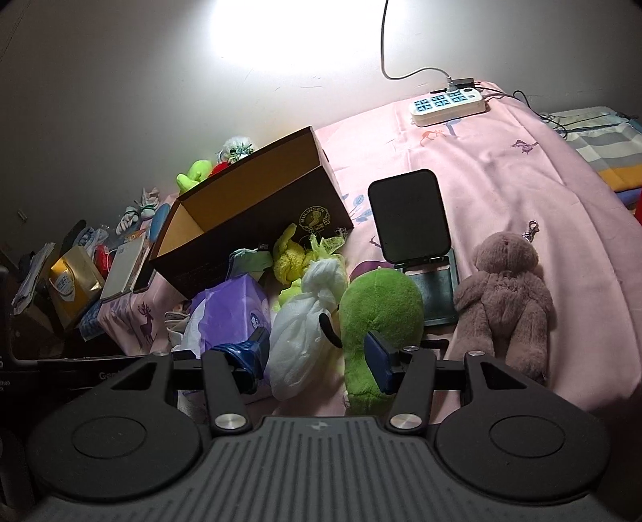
Input: Next: point (574,215) or point (276,105), which is closer to the camera? Format: JSON
Output: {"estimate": "point (574,215)"}
Input: Is point (374,268) at a shallower depth than point (330,69)? Format: JSON
Output: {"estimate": true}
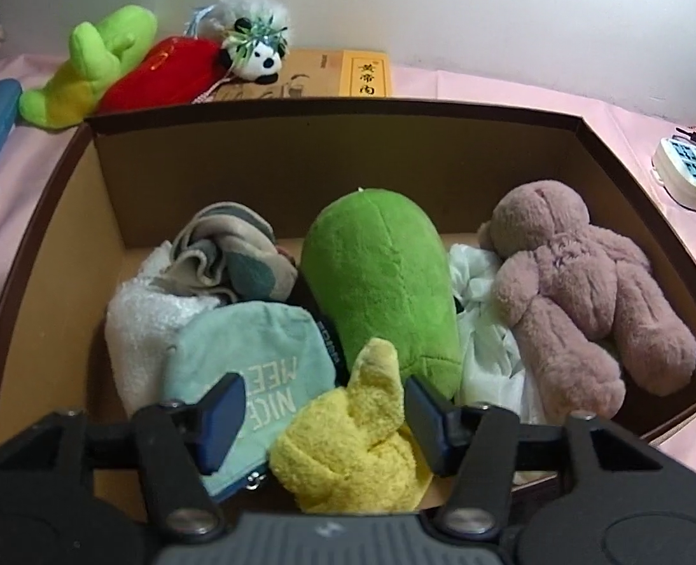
Input: Next: point (364,111) or point (197,86), which is closer to the camera? Format: JSON
Output: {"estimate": "point (364,111)"}
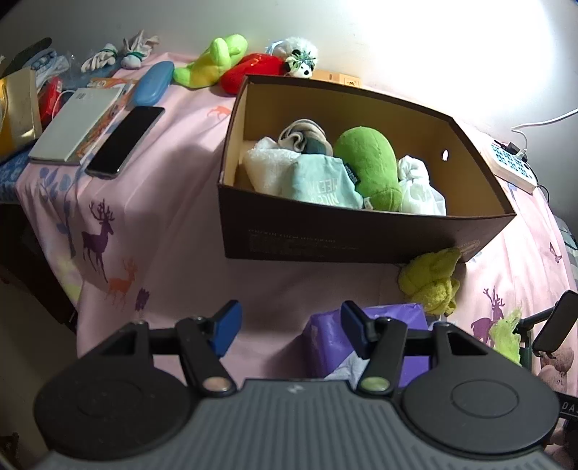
Input: Next: point (143,318) or point (273,437), which is closer to the camera? Format: JSON
Output: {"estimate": "point (273,437)"}
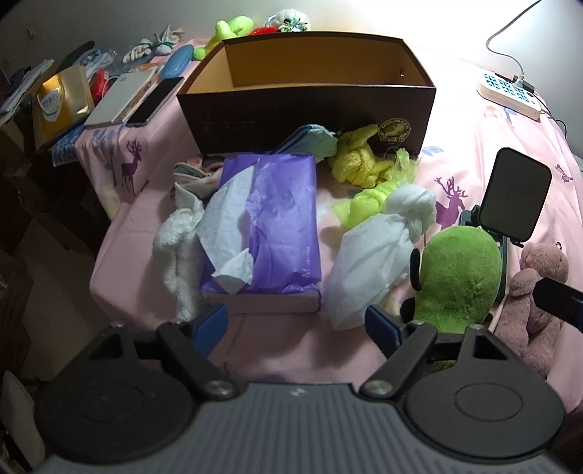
Input: Next: point (207,113) or point (96,142), which is closer to the camera? Format: JSON
Output: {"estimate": "point (207,113)"}
